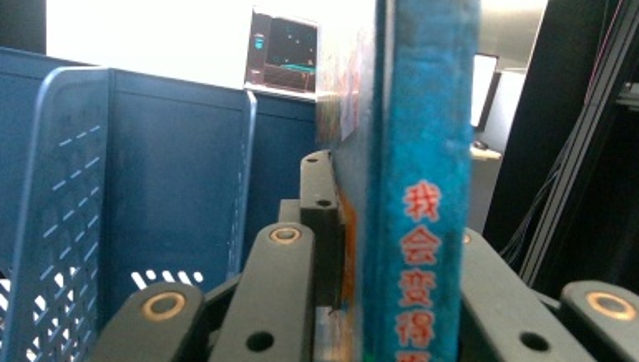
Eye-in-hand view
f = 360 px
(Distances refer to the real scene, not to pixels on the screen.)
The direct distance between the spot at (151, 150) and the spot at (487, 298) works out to 0.222 m.
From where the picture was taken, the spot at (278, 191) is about 0.258 m away.
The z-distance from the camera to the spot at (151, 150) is 0.231 m.
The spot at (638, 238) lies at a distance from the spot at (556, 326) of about 1.549 m.
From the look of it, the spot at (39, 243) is 0.150 m from the camera.
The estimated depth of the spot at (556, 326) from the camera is 0.054 m.
